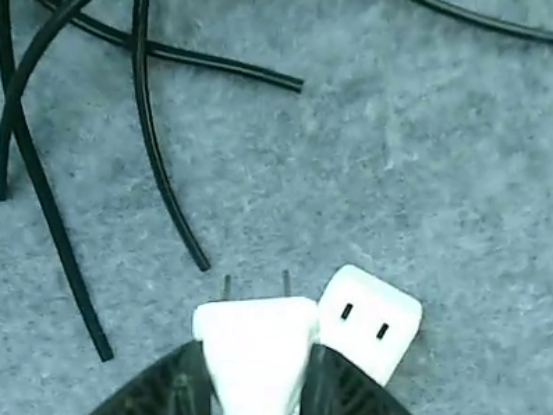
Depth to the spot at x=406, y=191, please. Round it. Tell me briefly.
The distance between the lens and the spot at x=406, y=191 is 19 cm.
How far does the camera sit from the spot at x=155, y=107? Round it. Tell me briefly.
The spot at x=155, y=107 sits 20 cm from the camera.
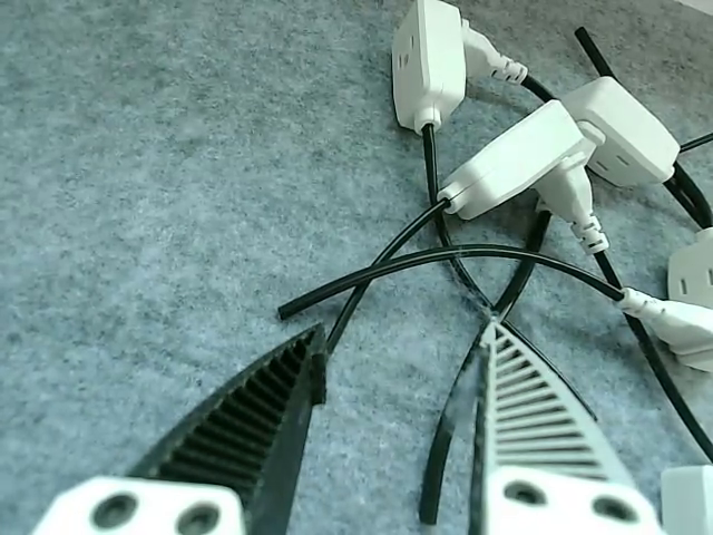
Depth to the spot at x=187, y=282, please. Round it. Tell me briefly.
The distance between the lens and the spot at x=187, y=282 is 18 cm.
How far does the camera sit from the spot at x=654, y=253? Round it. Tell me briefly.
The spot at x=654, y=253 sits 24 cm from the camera.
